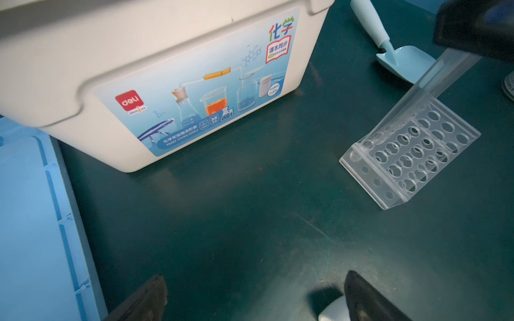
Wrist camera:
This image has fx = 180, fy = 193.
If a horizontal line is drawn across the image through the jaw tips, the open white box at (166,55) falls above it.
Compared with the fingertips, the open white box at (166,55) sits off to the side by 57mm to the left.
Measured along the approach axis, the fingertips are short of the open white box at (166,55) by 83mm.
